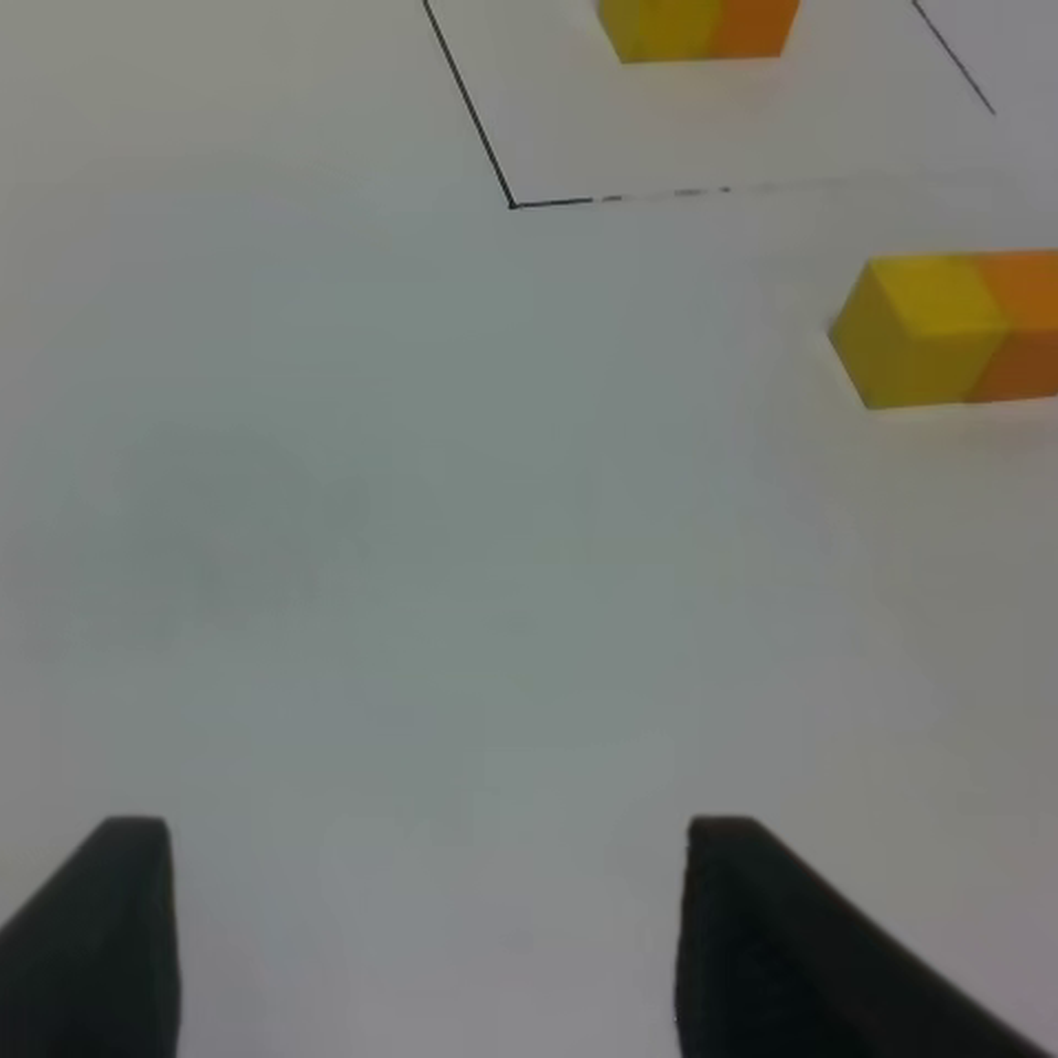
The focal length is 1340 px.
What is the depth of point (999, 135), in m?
0.581
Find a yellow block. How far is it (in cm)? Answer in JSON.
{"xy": [918, 331], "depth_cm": 45.9}
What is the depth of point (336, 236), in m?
0.524
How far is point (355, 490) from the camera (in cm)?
45.0
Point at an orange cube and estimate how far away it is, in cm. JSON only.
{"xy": [1041, 296], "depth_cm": 46.7}
